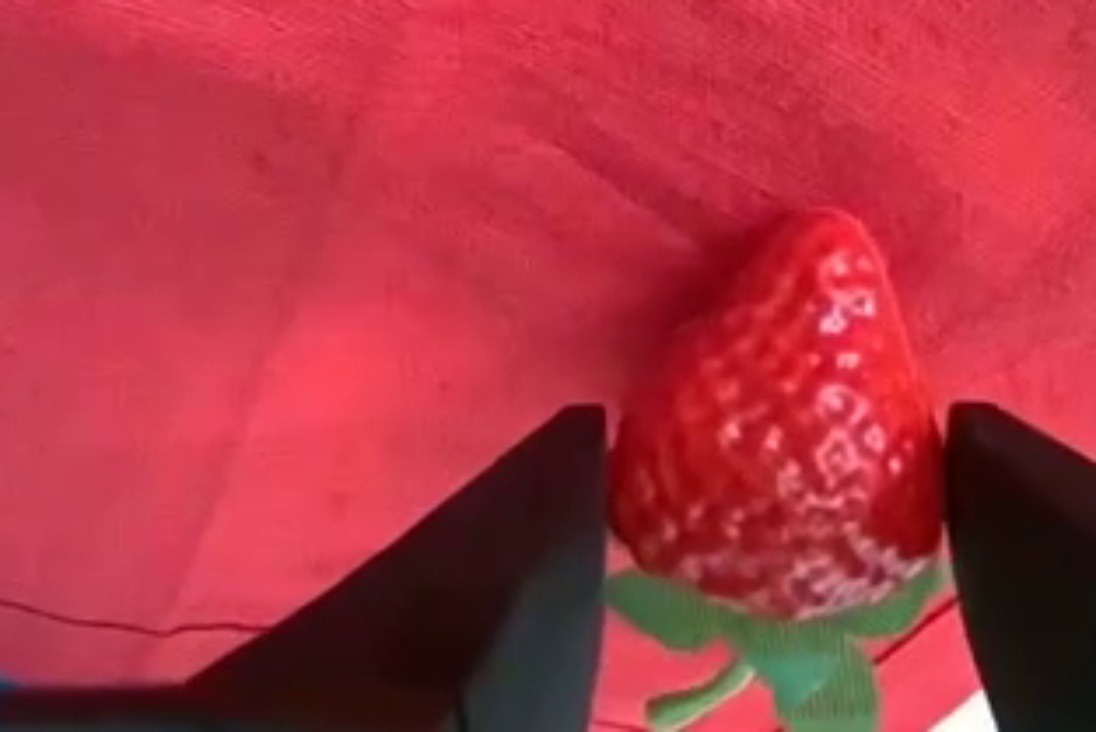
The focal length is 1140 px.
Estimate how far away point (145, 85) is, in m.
0.091
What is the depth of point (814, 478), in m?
0.096
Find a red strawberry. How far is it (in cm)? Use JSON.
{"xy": [775, 488], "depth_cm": 9.6}
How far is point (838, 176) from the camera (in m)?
0.101
